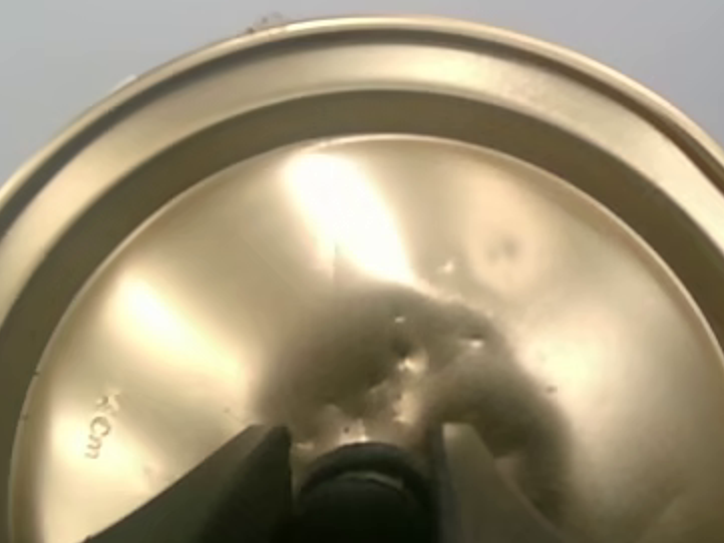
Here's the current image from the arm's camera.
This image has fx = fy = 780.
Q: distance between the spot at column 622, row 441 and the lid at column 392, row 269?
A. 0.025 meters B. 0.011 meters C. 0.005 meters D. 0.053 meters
D.
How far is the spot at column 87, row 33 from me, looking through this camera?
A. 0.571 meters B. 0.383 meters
B.
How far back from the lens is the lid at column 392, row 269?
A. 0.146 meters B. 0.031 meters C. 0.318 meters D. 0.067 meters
A.
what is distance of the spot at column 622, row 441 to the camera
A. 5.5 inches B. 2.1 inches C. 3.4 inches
A.
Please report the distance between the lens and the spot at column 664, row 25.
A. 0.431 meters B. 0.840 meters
A.
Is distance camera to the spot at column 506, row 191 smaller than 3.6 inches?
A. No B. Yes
A.
